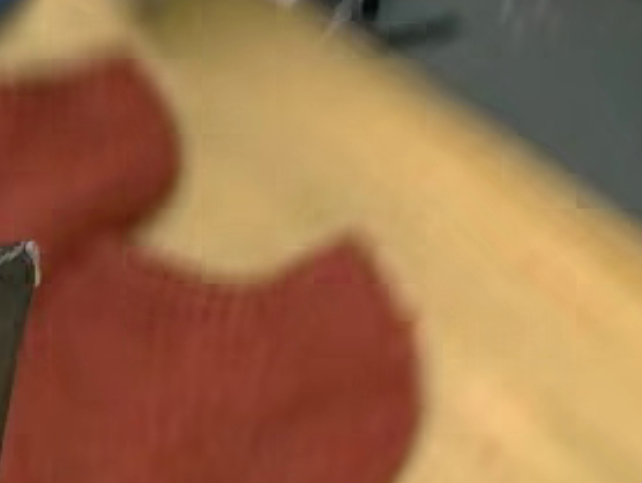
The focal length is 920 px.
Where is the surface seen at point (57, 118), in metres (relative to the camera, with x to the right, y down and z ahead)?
(-0.077, -0.036, 0.263)

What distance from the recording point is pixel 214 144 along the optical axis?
27.2cm

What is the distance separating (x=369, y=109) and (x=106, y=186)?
3.21 inches

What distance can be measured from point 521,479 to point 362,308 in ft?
0.185

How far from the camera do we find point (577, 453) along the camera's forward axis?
0.757ft

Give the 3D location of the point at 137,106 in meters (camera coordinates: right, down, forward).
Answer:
(-0.054, -0.039, 0.266)

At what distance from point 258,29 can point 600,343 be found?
140 millimetres

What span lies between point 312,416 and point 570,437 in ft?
0.207

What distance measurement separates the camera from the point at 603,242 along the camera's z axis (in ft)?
0.837

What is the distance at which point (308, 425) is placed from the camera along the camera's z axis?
0.758 feet

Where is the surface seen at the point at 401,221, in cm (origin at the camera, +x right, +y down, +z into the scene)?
(2.2, -0.6, 25.9)

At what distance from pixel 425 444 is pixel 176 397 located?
0.062 meters

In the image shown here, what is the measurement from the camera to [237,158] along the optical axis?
27.0 centimetres

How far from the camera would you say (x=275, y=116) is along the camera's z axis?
0.276 m

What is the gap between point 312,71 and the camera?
0.284 metres

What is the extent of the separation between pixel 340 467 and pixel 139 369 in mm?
55

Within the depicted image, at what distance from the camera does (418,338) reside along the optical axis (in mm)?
242

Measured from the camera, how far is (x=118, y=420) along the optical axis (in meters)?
0.226
